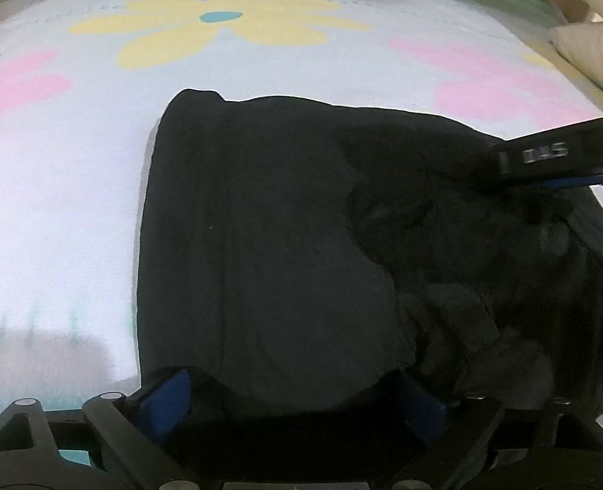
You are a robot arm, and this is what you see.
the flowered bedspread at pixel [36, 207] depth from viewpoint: 0.196 m
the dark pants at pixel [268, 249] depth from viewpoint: 0.167 m
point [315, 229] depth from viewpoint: 0.174 m
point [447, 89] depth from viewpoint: 0.338 m
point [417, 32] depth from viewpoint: 0.434 m
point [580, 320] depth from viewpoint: 0.158 m
